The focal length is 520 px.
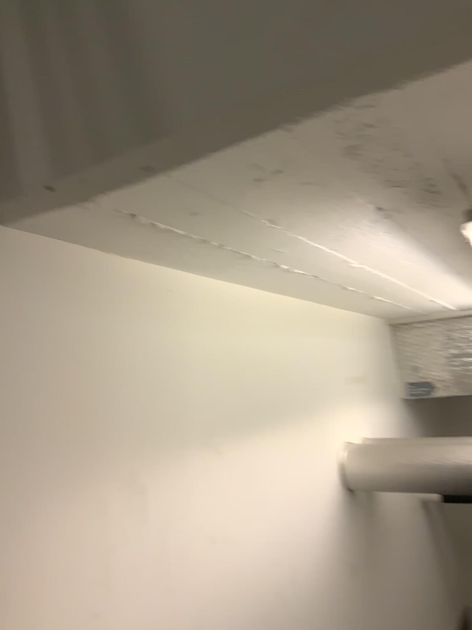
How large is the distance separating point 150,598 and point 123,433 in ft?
0.93

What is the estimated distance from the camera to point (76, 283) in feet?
2.71

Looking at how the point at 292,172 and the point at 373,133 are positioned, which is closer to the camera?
the point at 373,133

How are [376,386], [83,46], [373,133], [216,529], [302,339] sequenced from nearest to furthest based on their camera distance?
[373,133] → [83,46] → [216,529] → [302,339] → [376,386]

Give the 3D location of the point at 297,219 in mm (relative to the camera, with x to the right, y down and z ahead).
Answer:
(92, -131, 774)

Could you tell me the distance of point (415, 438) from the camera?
263 cm

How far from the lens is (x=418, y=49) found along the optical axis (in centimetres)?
42

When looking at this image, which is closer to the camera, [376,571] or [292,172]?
[292,172]

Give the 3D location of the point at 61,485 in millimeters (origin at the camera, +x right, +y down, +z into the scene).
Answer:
(-248, 253, 751)

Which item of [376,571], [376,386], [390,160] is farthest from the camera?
[376,386]

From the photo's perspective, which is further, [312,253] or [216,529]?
[216,529]

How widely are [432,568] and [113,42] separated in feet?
9.17

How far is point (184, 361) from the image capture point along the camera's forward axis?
1057 millimetres

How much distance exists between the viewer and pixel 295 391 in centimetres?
151

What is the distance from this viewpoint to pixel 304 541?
142cm

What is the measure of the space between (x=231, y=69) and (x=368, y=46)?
142mm

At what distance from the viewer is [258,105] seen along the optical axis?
501mm

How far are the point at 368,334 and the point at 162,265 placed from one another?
1408mm

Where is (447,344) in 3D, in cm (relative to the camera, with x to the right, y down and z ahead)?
(92, 16, 226)

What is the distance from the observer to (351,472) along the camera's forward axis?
1587 mm

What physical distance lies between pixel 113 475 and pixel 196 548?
0.28m

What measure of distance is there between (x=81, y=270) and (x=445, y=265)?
814 mm

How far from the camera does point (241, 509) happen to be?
1.16 meters
